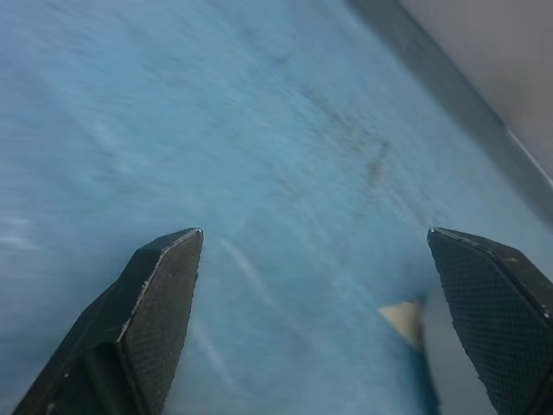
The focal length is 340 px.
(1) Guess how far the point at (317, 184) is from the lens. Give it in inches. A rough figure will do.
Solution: roughly 7 inches
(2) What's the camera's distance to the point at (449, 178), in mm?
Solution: roughly 311 millimetres
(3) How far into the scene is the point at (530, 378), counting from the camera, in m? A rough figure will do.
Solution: roughly 0.06 metres
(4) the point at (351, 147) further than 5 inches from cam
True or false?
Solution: true
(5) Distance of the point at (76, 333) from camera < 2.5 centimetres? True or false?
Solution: false
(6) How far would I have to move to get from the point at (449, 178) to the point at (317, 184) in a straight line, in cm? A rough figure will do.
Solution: roughly 19 centimetres
